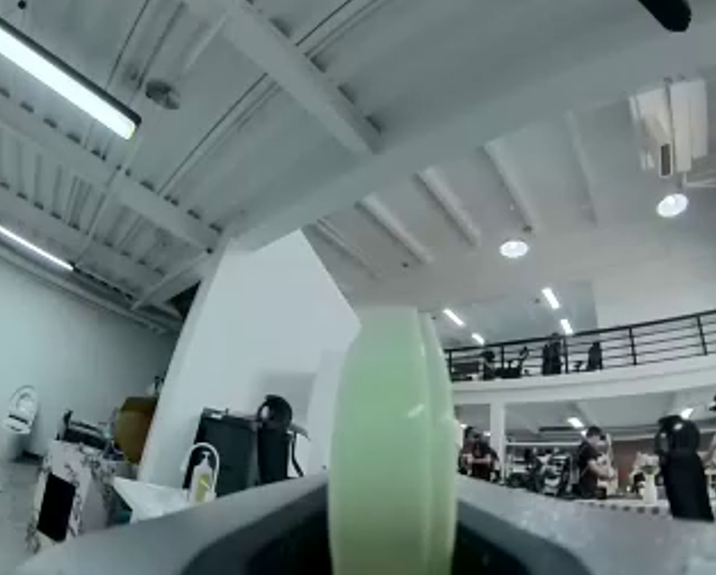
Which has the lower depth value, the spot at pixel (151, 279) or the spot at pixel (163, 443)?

spot at pixel (163, 443)

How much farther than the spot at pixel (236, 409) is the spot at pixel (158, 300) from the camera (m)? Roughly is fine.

1.7

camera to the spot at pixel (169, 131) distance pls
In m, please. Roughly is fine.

2.1

